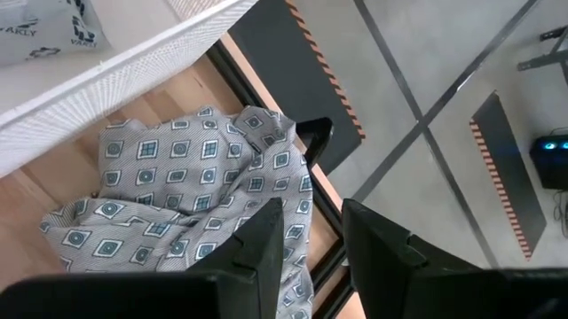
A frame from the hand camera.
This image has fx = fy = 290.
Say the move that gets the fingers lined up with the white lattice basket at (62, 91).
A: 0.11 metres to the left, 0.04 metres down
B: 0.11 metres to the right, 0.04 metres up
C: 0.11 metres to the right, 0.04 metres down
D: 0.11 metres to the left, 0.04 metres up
D
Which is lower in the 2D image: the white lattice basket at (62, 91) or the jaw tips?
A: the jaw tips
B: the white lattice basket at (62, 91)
A
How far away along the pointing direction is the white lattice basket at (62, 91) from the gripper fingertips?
0.03 metres.
